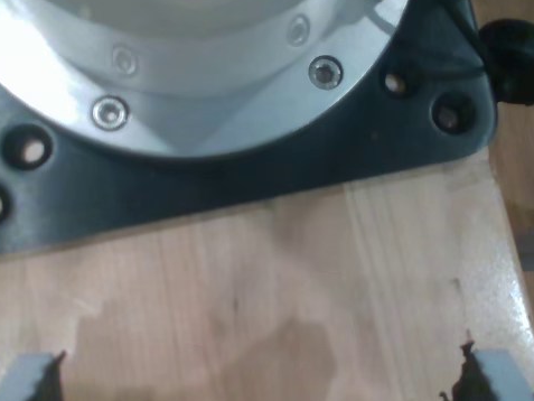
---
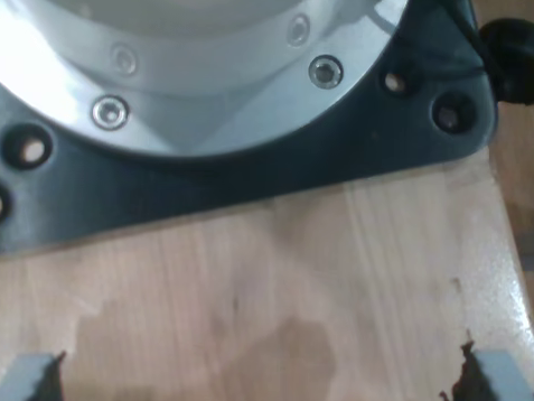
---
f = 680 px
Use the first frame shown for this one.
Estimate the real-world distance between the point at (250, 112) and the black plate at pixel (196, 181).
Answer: 25mm
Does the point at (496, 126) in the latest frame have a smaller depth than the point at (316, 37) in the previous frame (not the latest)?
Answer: Nope
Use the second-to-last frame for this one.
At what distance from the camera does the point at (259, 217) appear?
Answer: 183mm
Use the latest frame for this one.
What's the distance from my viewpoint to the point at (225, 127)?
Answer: 156mm
